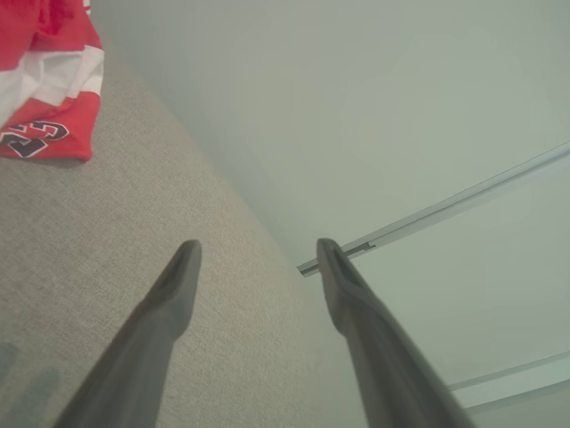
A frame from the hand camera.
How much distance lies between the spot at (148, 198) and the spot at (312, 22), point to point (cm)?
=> 52.5
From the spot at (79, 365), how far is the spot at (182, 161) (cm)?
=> 24.4
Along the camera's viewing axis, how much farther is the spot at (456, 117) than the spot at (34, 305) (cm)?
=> 57.5
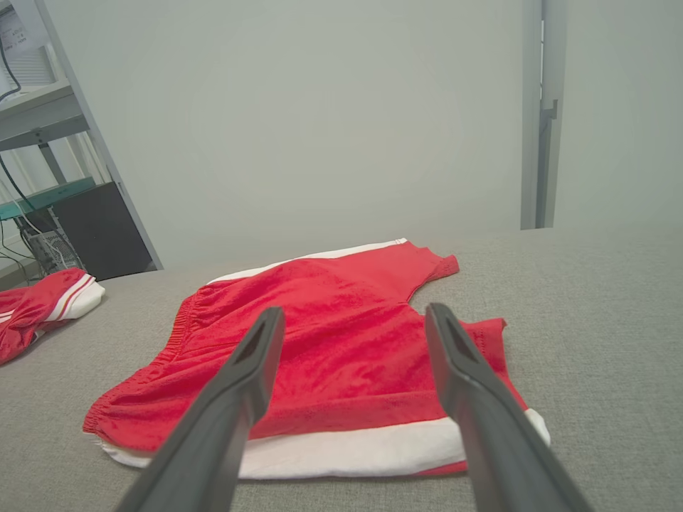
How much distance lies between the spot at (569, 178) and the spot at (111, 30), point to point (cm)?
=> 97.5
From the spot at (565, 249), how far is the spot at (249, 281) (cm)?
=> 35.5
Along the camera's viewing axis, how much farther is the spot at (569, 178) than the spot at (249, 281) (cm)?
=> 30.2
